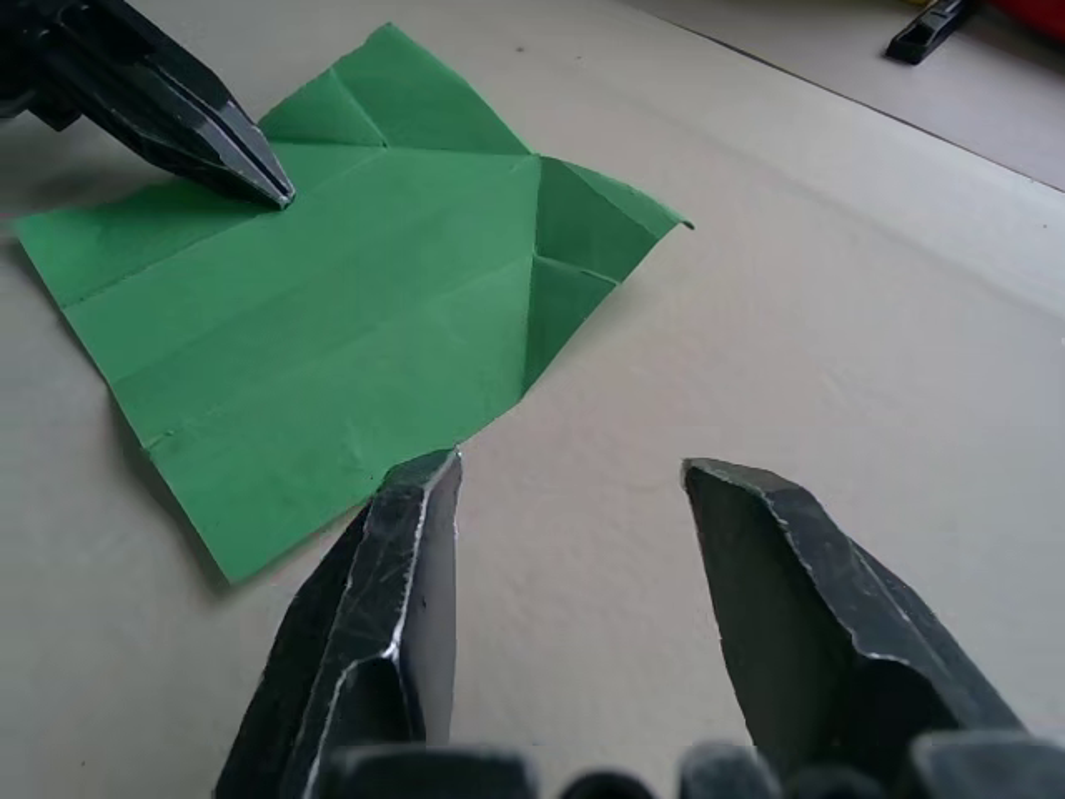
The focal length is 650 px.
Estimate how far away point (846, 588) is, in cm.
6.3
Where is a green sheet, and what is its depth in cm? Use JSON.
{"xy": [293, 350], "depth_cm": 17.1}
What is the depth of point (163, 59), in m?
0.19
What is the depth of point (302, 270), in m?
0.19
